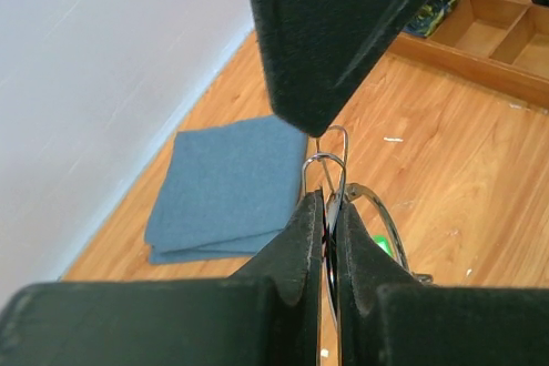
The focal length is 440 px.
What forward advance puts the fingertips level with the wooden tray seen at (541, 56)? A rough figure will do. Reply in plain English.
About 33 cm, forward only.

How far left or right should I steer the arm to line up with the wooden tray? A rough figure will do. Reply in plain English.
Best guess: 23 cm to the right.

